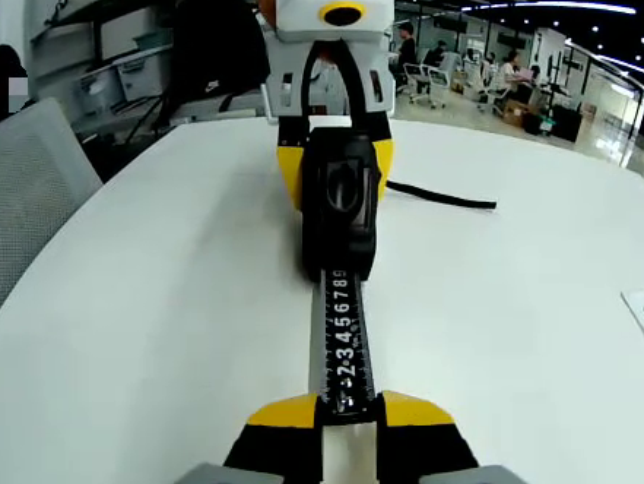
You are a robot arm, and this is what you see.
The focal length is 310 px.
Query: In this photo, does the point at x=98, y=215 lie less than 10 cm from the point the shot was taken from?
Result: No.
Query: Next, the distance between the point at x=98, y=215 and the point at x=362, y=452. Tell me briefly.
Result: 33.6 cm
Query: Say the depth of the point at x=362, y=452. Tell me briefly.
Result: 11.6 cm from the camera.
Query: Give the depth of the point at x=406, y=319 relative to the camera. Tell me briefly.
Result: Approximately 17.8 cm.
